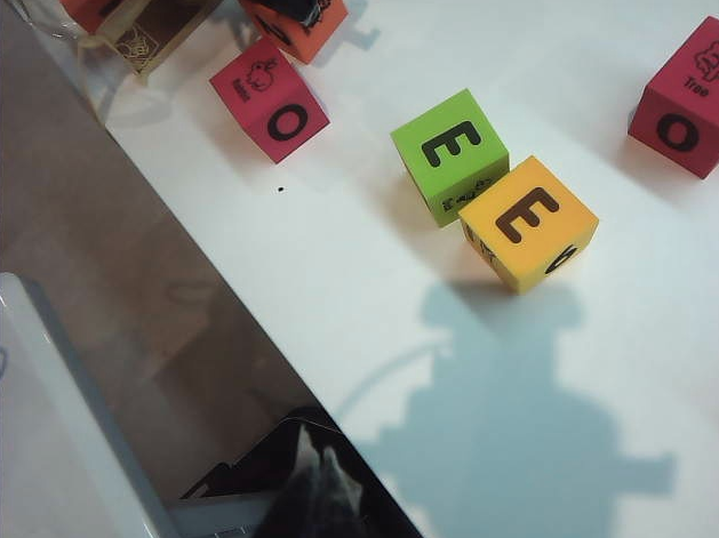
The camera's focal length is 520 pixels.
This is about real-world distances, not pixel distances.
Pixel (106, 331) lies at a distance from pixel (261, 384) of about 45.5 centimetres.
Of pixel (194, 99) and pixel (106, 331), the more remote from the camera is pixel (106, 331).
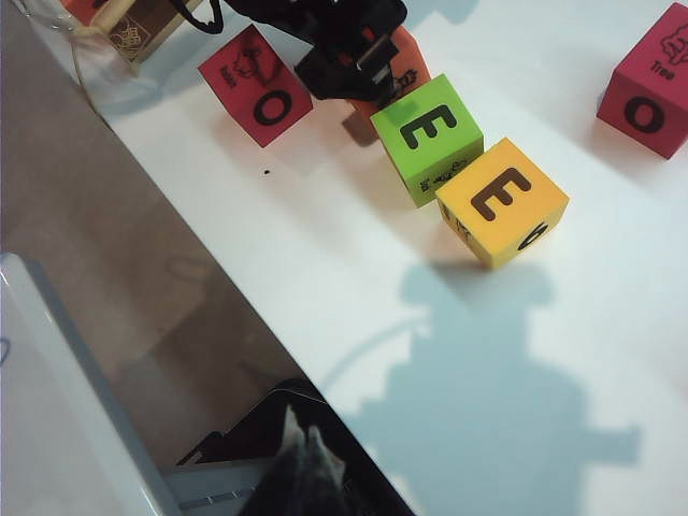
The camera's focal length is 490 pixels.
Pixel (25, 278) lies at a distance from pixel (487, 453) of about 38.8 centimetres.
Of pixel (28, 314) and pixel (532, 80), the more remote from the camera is pixel (28, 314).
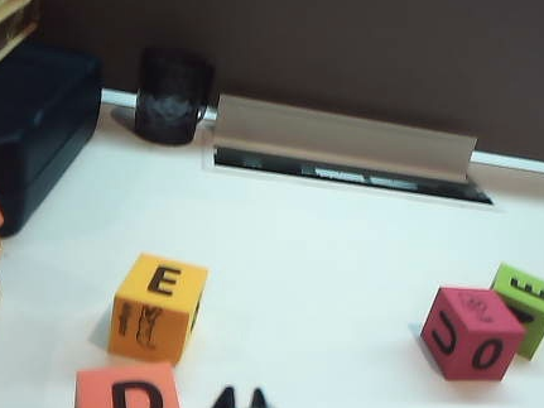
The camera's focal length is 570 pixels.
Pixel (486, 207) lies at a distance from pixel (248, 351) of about 44.1 centimetres.
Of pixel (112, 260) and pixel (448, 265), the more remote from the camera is pixel (448, 265).
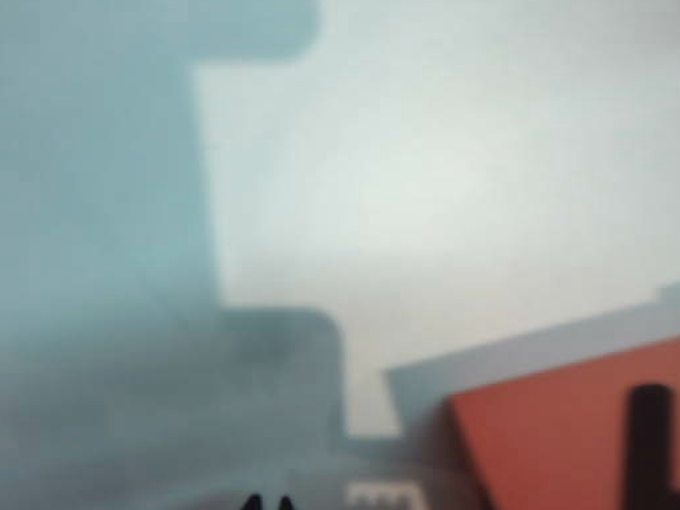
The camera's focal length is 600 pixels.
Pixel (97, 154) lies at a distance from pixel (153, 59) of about 1.8 centimetres.
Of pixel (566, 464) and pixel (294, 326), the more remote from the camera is pixel (294, 326).
